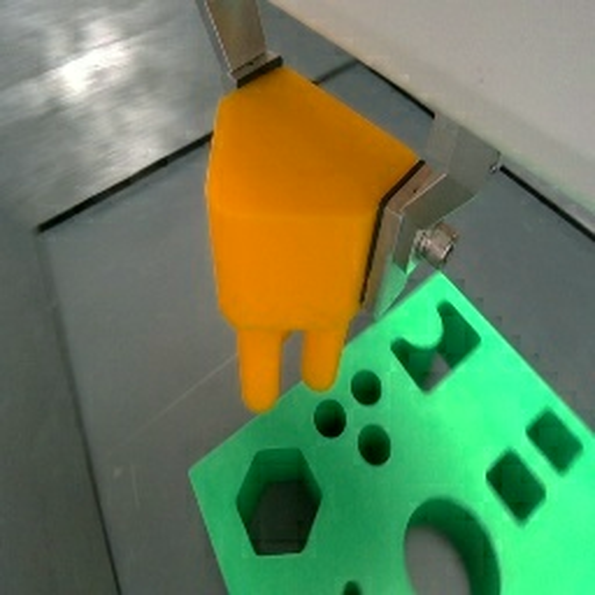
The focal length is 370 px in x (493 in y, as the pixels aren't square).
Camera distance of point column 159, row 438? 29.9 cm
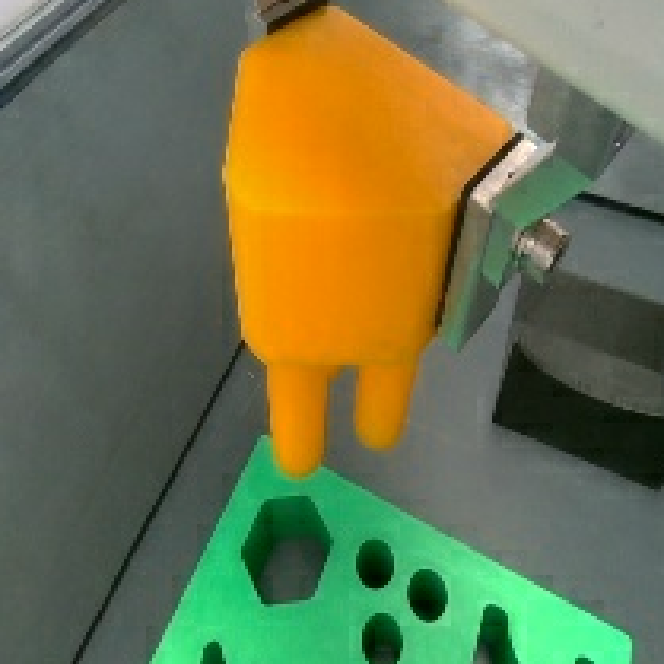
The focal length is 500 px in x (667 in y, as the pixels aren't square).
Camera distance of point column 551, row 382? 33.0 cm
